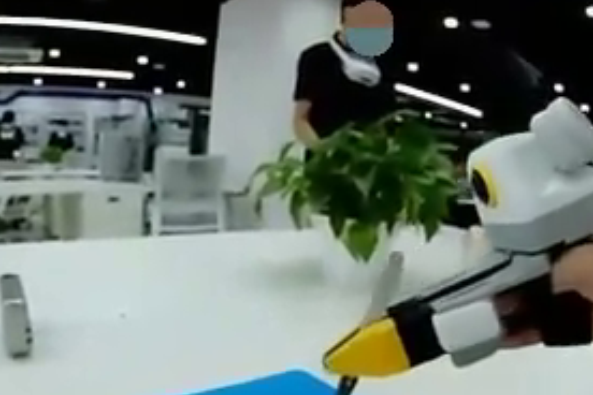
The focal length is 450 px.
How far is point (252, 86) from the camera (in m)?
3.414
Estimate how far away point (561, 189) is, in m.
0.199
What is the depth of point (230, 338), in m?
0.568
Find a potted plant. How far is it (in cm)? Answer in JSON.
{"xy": [377, 179], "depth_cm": 75.1}
